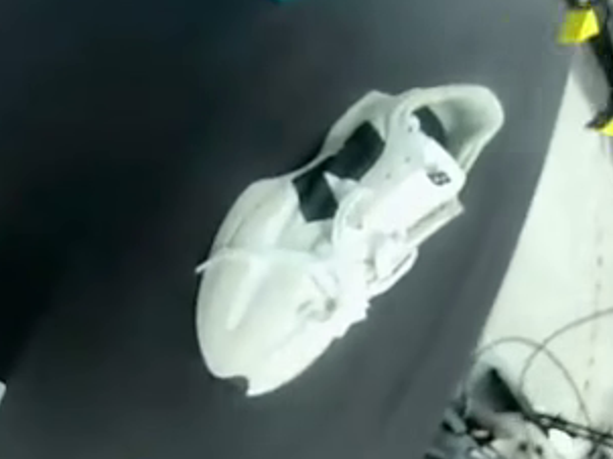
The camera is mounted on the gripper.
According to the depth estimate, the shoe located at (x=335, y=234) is 25 cm from the camera.
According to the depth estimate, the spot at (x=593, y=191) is 232 cm from the camera.
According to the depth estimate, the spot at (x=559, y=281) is 201 cm from the camera.
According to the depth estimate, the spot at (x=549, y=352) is 195 cm from the camera.
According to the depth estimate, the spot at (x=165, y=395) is 28 cm from the camera.
